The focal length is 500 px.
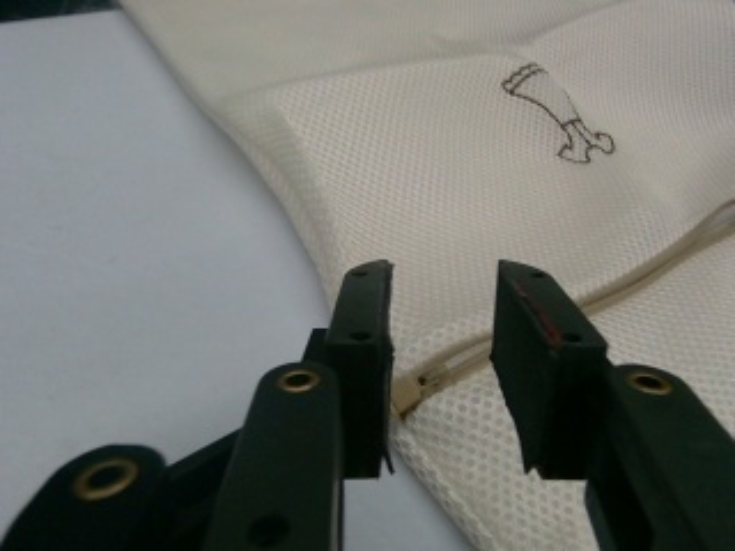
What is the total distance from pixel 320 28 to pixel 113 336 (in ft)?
0.896

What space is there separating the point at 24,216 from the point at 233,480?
0.223 m

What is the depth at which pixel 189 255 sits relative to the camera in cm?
21.9

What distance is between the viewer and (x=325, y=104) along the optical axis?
0.843 ft

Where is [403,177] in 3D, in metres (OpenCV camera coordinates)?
(0.018, -0.049, 0.250)

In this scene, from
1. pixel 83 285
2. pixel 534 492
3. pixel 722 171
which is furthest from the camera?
pixel 722 171

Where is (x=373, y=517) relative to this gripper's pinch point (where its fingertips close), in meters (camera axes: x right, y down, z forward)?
(-0.014, 0.069, 0.045)

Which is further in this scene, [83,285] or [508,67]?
[508,67]

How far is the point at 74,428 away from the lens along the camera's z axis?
0.554 ft

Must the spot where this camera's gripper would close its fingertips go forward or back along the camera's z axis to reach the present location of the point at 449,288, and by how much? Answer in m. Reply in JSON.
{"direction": "forward", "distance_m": 0.105}

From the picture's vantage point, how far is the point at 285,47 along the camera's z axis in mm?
343

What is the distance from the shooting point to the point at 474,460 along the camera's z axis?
6.33 inches

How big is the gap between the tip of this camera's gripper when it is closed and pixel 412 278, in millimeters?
107

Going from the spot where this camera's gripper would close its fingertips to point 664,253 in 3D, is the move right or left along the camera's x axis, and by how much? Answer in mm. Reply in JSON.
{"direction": "right", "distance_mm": 126}

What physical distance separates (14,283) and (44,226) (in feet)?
0.104

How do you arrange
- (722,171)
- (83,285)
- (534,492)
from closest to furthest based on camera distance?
(534,492) → (83,285) → (722,171)

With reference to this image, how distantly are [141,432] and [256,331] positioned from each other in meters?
0.052

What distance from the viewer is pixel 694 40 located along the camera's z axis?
0.335 m

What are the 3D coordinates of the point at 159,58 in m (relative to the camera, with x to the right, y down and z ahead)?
(-0.130, -0.137, 0.320)

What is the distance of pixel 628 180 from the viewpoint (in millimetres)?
278

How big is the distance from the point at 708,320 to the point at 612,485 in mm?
183

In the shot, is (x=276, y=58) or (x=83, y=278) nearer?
(x=83, y=278)

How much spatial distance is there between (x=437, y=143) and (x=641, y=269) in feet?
0.394

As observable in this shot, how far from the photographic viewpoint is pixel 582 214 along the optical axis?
0.255 metres

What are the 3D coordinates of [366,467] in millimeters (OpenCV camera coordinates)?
(0, 32, 84)

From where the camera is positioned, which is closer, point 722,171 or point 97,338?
point 97,338

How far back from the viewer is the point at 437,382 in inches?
6.90
